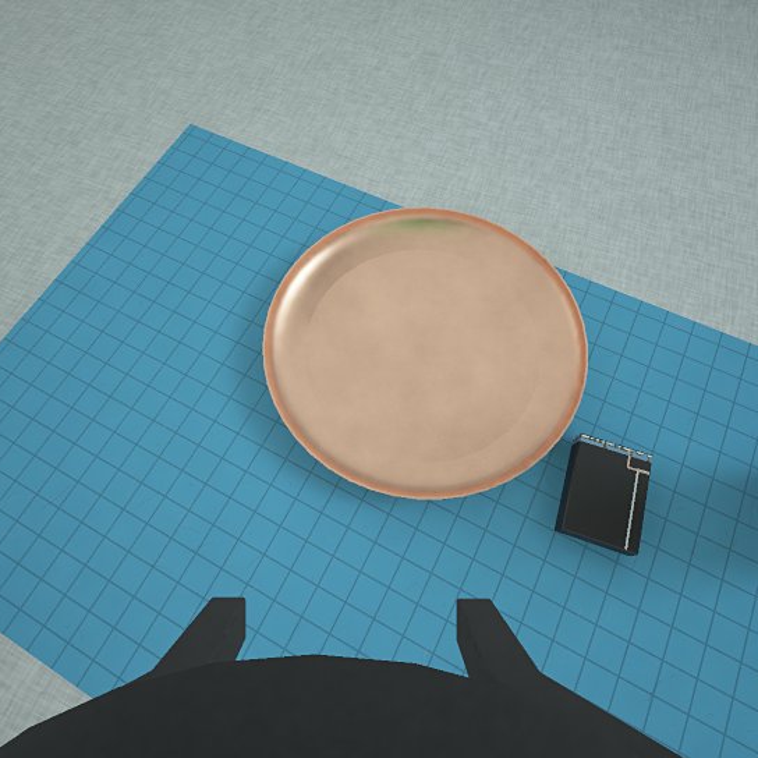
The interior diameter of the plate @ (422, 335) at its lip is 7.8 inches.
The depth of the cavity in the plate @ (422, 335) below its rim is 0.6 inches.
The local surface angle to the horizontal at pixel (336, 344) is 0°.
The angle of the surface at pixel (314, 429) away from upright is 67°.
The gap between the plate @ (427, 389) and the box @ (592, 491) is 0.4 inches.
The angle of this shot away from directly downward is 22°.
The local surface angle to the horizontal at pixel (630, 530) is 0°.
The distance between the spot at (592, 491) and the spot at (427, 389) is 4.3 inches.
